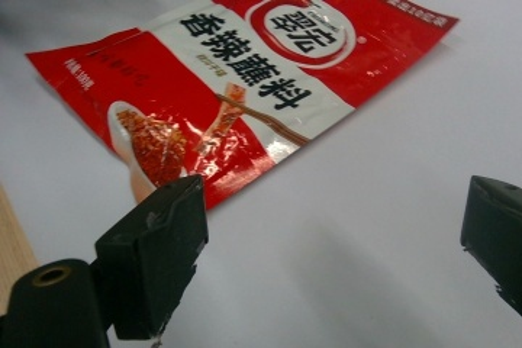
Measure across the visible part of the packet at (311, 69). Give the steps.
Actual span ≈ 23.0 cm
Opposite edges: (100, 136), (453, 25)
Span in pixels = sqrt((453 - 100)^2 + (136 - 25)^2) = 370 px
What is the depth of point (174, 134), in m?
0.156
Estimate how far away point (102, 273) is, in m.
0.062
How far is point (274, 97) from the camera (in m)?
0.180
